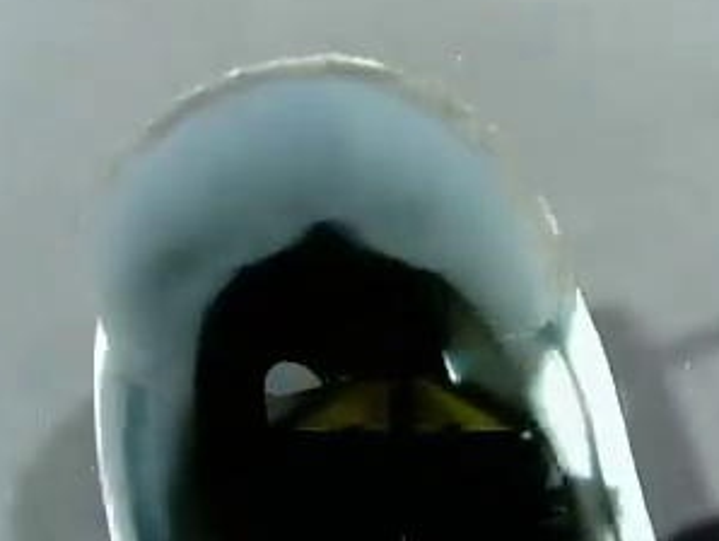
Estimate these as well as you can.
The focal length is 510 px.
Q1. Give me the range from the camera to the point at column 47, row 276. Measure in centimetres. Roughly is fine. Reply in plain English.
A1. It's 15 centimetres away.

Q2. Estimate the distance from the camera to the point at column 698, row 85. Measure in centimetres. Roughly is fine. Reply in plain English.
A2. Maybe 17 centimetres.

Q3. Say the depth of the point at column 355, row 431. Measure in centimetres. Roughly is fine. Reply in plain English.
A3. 8 centimetres, roughly.

